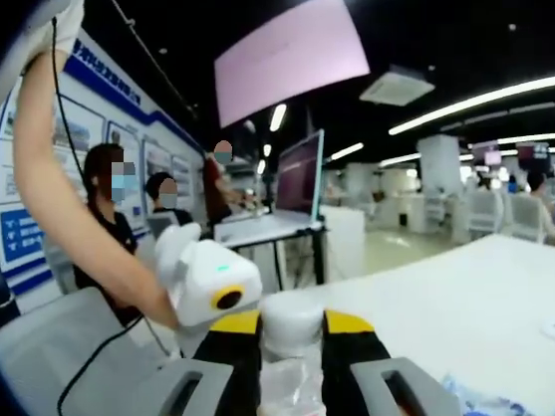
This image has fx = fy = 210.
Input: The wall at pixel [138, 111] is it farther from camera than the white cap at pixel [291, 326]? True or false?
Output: true
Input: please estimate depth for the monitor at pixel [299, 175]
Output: around 0.62 meters
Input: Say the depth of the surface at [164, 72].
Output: around 2.23 meters
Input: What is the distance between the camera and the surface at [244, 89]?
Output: around 0.67 meters
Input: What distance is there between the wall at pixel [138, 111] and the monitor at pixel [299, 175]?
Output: around 2.53 meters
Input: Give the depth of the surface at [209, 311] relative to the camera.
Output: around 0.13 meters
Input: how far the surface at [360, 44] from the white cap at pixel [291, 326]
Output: around 0.59 meters
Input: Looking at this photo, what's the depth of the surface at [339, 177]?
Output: around 5.13 meters
